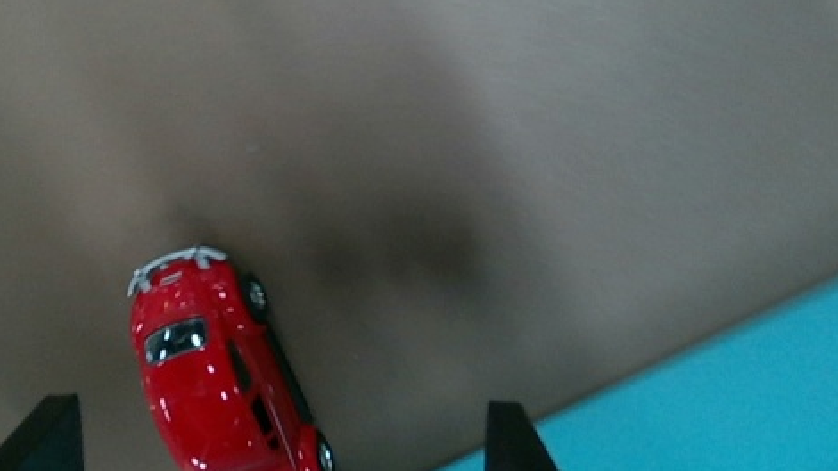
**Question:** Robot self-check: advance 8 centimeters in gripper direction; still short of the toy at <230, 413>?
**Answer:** no

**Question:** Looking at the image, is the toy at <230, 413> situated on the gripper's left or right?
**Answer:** Left, that's it.

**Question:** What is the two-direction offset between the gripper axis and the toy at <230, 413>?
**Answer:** Shift 2.3 centimeters left and 2.8 centimeters down.

